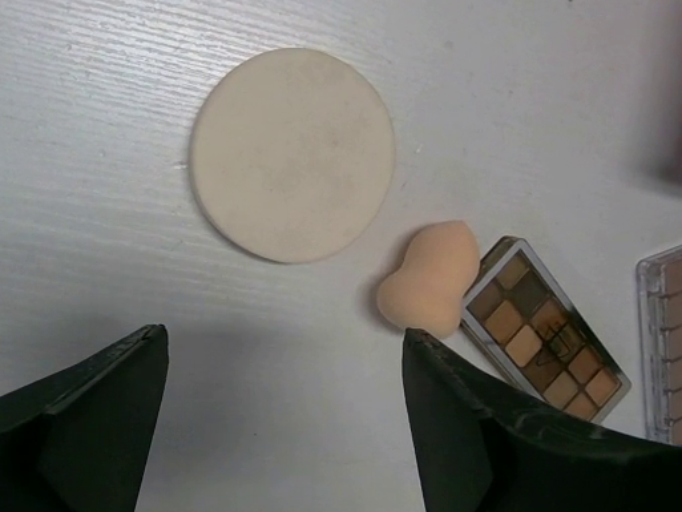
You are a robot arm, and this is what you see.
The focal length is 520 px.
nearer the camera, the spot at (375, 415) or the spot at (602, 310)	spot at (375, 415)
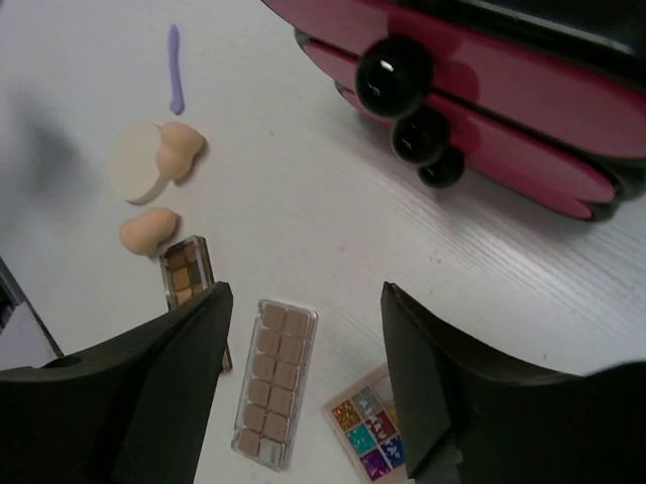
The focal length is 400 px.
nearer the camera, the spot at (90, 69) or the spot at (629, 310)	spot at (629, 310)
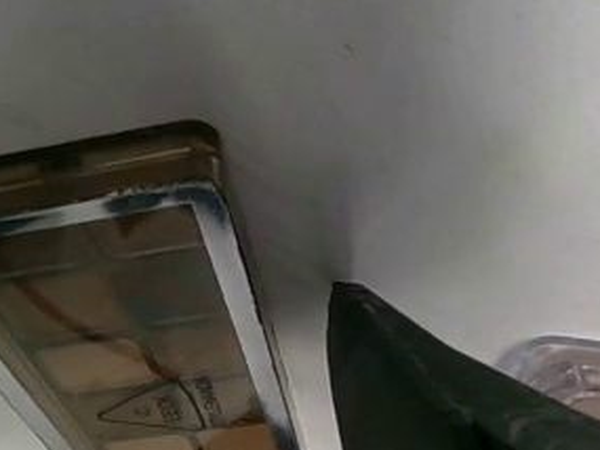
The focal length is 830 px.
nearer the camera, the spot at (367, 49) or the spot at (558, 167)	spot at (367, 49)
